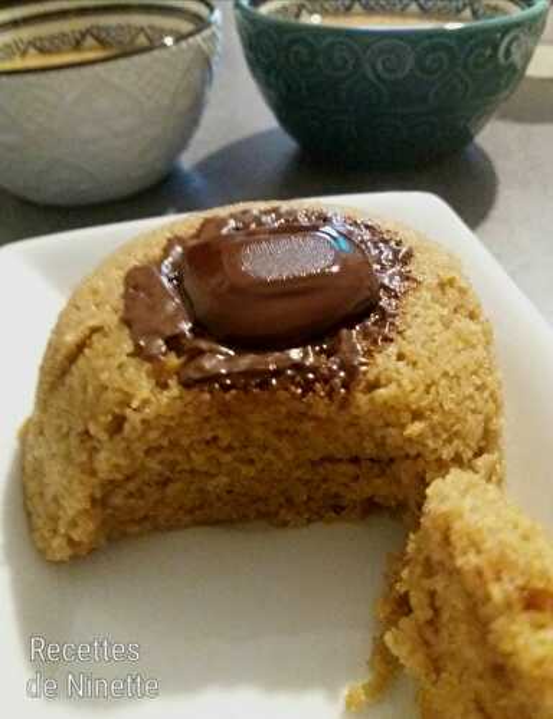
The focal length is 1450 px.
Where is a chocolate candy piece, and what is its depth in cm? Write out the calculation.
Location: (275, 282)
Endpoints: (180, 284), (378, 281)
Size in the image = √((378 - 180)² + (284 - 281)²) = 198 px
Physical size ≈ 3.9 cm
Distance from the camera = focal length · physical size / size in the image = 1450 · 3.9 / 198 = 28.6 cm
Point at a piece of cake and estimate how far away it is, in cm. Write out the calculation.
Location: (257, 380)
Endpoints: (23, 436), (486, 324)
Size in the image = √((486 - 23)² + (436 - 324)²) = 476 px
Physical size ≈ 9.5 cm
Distance from the camera = focal length · physical size / size in the image = 1450 · 9.5 / 476 = 28.9 cm
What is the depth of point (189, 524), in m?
0.305
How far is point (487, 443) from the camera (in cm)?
29.4
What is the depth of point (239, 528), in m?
0.303
